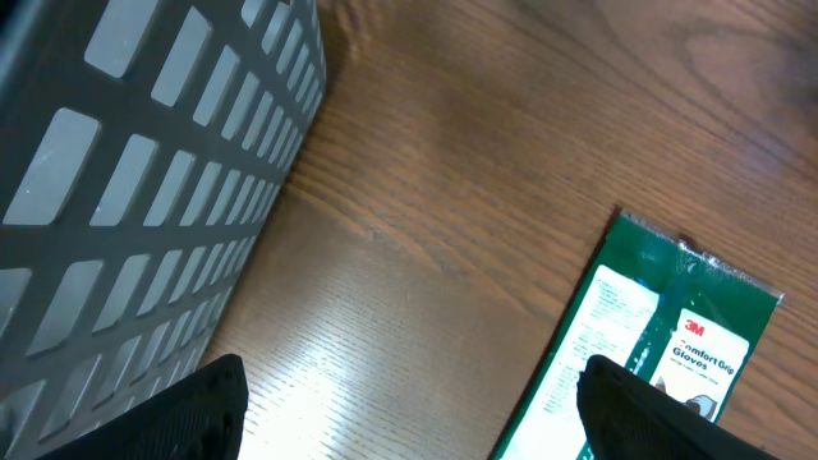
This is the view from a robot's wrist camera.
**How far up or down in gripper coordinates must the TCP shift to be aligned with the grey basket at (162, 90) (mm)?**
58 millimetres up

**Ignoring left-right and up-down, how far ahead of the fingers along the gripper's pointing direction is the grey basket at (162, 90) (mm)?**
44 millimetres

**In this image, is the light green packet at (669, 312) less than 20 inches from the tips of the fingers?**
Yep

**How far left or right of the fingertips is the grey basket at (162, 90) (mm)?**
66 millimetres left

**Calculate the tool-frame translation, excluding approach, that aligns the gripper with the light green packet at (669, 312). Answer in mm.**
195 millimetres right, 122 millimetres down

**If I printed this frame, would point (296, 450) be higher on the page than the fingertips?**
Nope

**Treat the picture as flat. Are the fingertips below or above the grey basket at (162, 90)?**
Below

